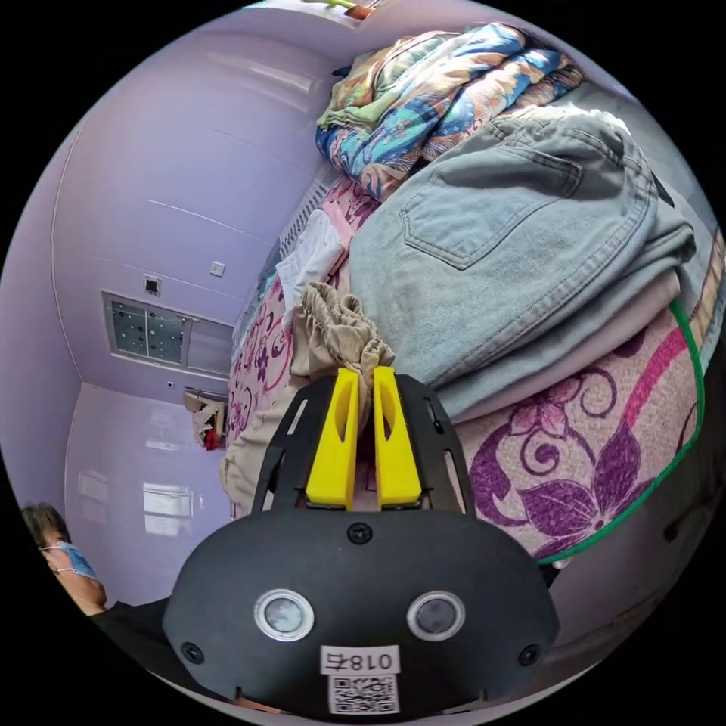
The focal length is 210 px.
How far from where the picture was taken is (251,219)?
1123mm

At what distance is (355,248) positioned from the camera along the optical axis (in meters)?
0.31

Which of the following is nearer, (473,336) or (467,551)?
(467,551)

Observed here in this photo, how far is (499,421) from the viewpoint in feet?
0.57

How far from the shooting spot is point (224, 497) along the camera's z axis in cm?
214.7

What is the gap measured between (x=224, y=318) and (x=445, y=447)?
7.054 feet

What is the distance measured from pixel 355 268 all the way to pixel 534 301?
237 millimetres

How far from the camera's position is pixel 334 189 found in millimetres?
660

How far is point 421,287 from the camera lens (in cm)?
18.1

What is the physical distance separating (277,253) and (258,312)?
405mm

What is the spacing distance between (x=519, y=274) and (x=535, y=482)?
0.578ft

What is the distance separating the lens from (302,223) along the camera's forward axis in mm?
951

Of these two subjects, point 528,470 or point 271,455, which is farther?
point 528,470

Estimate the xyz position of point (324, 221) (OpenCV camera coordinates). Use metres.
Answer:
(-0.128, -0.457, 0.559)

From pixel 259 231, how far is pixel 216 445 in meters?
2.55

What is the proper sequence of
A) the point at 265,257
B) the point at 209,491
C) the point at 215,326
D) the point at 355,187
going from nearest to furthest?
the point at 355,187, the point at 265,257, the point at 215,326, the point at 209,491

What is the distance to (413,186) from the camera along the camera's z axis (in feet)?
0.75

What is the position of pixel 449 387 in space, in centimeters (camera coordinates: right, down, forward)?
(6.6, 1.3, 16.1)

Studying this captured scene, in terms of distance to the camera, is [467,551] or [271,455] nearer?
[467,551]

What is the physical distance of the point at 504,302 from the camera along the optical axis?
0.13 m

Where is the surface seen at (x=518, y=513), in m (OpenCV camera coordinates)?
(0.145, 0.135, 0.144)

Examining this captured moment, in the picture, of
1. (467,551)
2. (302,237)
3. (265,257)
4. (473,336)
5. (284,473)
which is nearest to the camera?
(467,551)

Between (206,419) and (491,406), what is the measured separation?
118.36 inches
